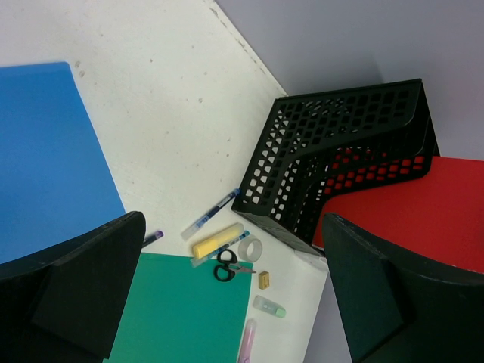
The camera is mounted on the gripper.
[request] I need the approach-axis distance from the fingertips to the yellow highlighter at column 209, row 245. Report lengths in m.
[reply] 0.154 metres
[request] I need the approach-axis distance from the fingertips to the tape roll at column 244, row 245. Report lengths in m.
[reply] 0.194 metres
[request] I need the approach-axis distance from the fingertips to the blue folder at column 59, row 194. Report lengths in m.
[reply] 0.121 metres
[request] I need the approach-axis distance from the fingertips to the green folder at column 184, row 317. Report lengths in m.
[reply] 0.056 metres
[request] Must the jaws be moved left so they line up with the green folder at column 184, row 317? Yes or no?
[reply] yes
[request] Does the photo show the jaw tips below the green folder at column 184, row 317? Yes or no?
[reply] no
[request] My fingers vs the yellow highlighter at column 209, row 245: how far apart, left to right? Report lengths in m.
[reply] left 0.053 metres
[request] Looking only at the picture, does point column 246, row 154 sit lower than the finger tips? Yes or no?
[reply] no
